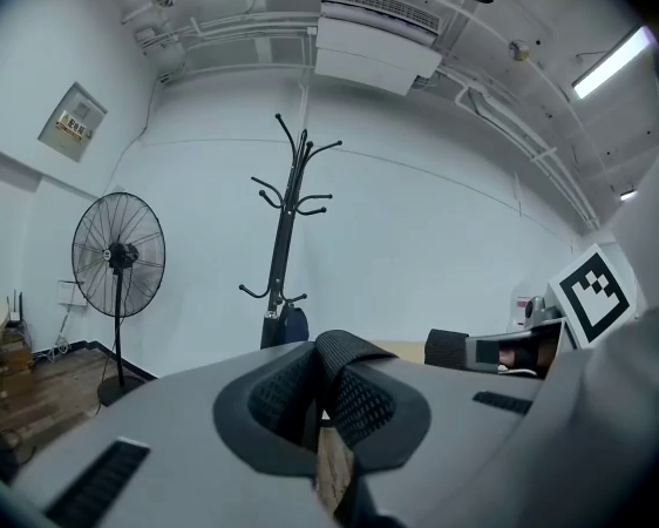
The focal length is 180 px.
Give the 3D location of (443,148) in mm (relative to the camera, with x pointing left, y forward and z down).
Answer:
(-1230, 1505, -1196)

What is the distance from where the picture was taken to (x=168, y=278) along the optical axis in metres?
1.042

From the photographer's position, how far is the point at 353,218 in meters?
1.287

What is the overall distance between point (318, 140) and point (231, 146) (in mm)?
753

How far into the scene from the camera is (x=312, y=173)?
1277mm

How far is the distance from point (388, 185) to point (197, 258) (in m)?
1.593

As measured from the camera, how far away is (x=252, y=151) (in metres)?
1.226

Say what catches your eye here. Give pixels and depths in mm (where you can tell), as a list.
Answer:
- black coat rack (286, 216): 633 mm
- dark blue backpack (289, 324): 617 mm
- standing fan (119, 251)

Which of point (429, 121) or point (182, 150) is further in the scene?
point (429, 121)

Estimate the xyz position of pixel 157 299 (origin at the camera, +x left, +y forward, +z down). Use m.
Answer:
(1.313, 1.011, 0.296)

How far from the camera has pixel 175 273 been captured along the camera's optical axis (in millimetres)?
1055

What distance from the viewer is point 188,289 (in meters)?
1.063

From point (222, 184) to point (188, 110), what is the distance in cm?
119.4

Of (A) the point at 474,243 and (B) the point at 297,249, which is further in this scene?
(A) the point at 474,243

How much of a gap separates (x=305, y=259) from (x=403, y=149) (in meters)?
1.366

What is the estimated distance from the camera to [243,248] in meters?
1.152

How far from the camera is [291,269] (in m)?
1.186
